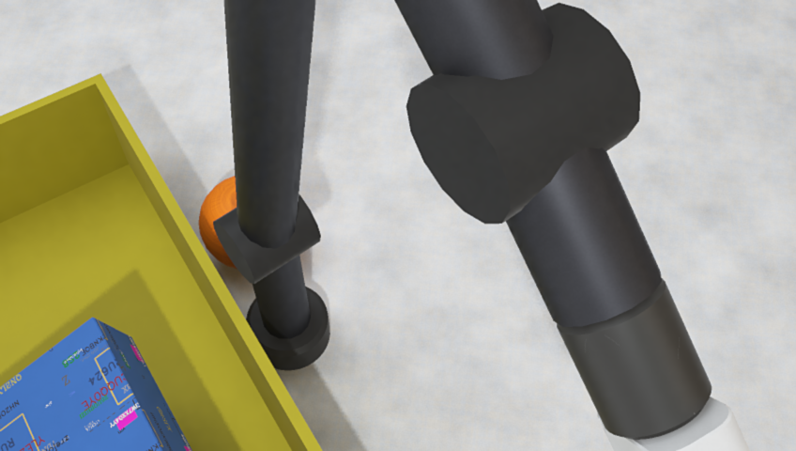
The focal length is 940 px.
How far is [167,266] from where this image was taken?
0.84m

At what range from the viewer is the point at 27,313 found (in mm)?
818

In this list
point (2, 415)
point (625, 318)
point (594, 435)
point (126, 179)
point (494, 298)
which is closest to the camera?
point (625, 318)

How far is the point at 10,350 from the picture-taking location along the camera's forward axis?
0.80 metres

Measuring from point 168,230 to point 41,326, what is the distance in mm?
134

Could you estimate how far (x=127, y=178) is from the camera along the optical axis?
0.89 meters

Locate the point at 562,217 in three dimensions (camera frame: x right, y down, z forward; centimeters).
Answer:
(5.2, -0.3, 29.9)

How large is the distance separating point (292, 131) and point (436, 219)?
39.1cm

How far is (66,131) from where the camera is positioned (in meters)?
0.83

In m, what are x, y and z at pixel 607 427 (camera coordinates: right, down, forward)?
(0.073, 0.071, 0.329)

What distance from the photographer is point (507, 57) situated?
28.4 cm

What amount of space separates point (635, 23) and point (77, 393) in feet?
2.23

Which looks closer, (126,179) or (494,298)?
(494,298)

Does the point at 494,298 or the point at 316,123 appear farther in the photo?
the point at 316,123

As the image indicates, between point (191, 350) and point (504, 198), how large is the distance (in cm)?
56.1

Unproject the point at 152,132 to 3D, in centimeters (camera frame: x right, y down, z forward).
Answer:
(-24.1, -9.2, 92.7)

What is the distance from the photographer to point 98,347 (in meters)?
0.64

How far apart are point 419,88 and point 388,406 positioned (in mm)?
515

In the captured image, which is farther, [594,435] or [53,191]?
[53,191]

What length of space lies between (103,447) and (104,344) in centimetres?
7.0

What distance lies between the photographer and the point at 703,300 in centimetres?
82.7

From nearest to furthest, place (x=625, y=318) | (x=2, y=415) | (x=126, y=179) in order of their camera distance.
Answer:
(x=625, y=318), (x=2, y=415), (x=126, y=179)

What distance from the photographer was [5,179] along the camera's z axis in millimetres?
830
